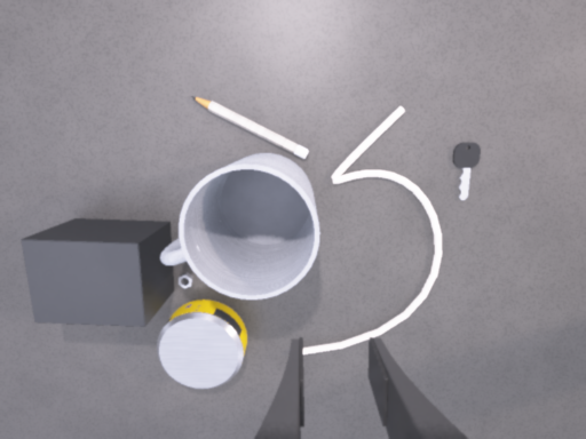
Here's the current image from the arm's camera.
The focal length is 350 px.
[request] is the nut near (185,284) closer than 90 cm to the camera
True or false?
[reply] true
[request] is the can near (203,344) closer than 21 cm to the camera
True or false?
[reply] false
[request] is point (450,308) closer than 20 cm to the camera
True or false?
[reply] false
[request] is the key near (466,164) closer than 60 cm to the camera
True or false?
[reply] true
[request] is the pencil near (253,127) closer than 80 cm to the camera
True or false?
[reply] true
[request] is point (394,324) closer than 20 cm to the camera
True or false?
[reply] false
